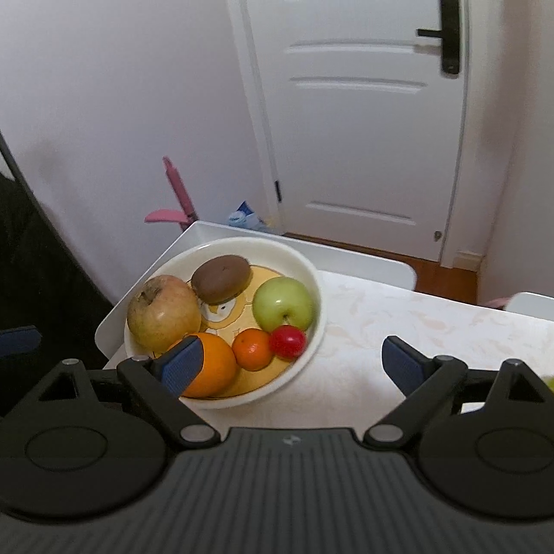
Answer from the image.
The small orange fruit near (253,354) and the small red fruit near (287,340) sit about 33 millimeters from each other.
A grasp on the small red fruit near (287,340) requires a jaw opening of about 29 millimeters.
